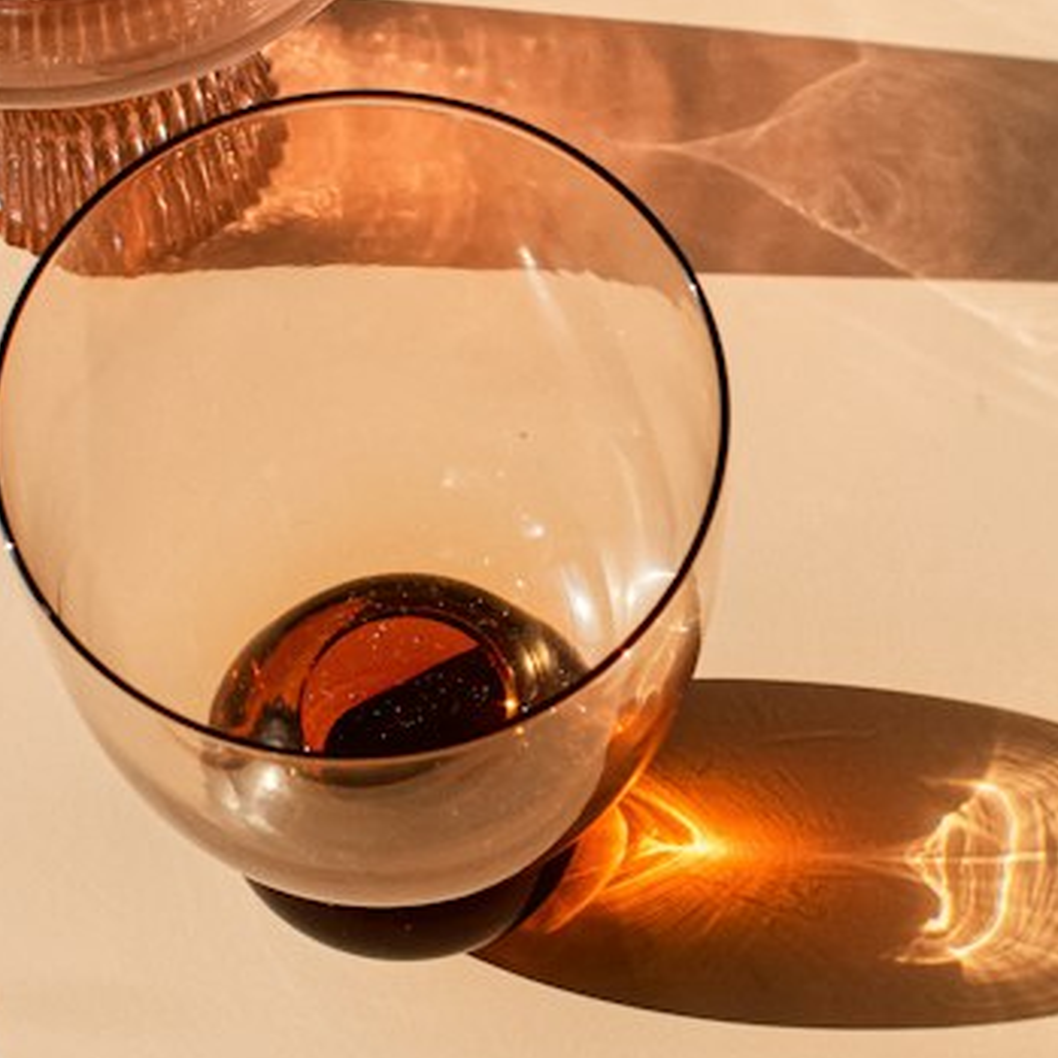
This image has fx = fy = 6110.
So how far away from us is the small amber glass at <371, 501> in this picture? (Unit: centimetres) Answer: 72.2
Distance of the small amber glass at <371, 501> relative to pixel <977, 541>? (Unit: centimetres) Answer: 7.5
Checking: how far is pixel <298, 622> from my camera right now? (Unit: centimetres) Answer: 72.1
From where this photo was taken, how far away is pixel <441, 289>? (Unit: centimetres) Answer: 70.7
